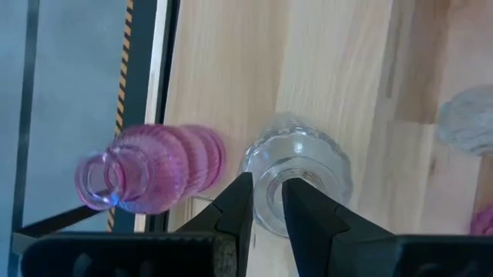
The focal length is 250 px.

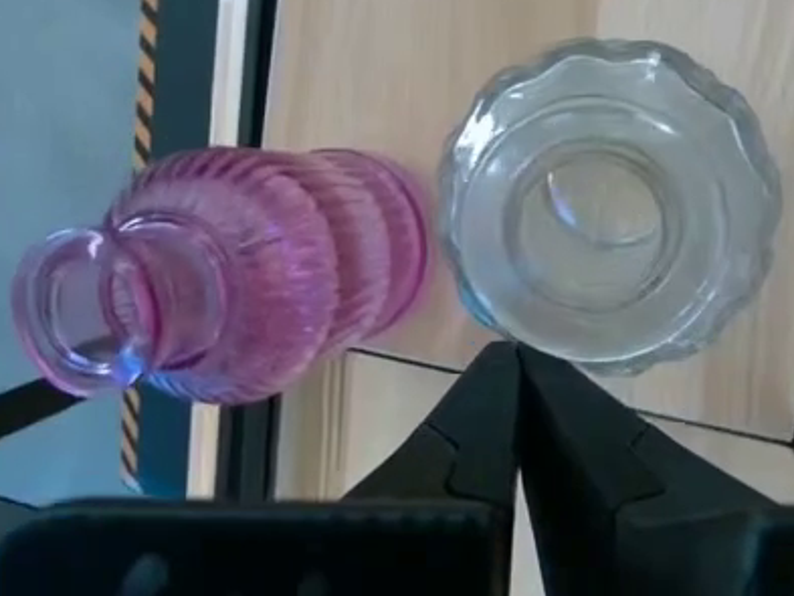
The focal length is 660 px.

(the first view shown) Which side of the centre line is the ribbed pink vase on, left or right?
Left

